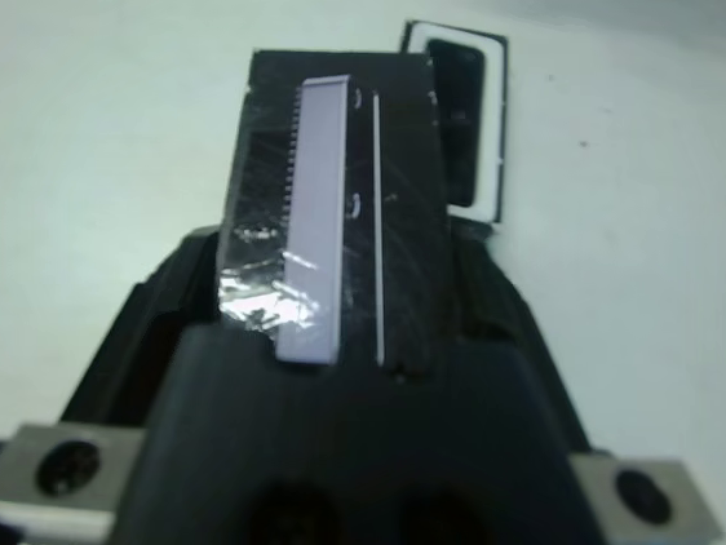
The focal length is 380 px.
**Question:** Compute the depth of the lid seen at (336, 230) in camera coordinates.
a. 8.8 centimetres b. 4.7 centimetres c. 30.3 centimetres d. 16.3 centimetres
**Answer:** a.

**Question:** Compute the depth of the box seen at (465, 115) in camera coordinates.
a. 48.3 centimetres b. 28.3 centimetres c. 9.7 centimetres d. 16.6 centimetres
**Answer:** d.

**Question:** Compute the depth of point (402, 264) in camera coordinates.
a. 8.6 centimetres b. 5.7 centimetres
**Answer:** a.

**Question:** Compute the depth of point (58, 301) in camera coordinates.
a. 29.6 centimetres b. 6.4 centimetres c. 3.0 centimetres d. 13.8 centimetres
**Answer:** d.

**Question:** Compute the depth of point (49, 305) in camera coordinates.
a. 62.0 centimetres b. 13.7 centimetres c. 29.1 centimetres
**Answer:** b.

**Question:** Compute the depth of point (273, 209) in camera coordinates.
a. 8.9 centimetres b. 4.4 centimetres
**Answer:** a.

